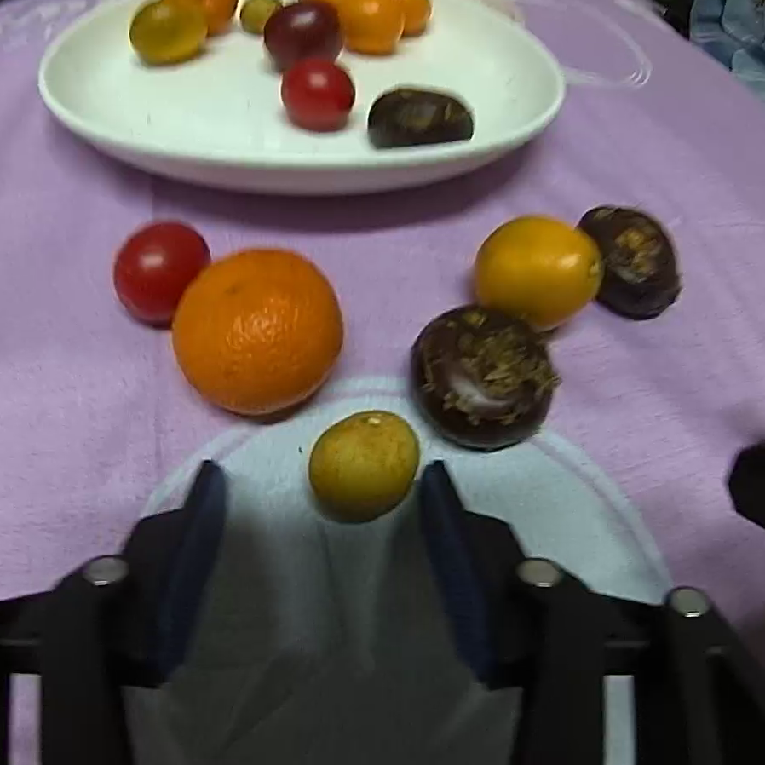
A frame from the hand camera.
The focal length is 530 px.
**Need to know the nearer one: the small yellow-green fruit at pixel 365,464 or the yellow-orange fruit at pixel 539,273. Reply in plain English.**
The small yellow-green fruit, I think.

**Quick check: width of the small yellow-green fruit at pixel 365,464? Reply in plain English.**
2.6 cm wide.

**Looking at this photo, what's the depth of the red tomato at pixel 160,273? Reply in plain English.**
14.2 cm or so.

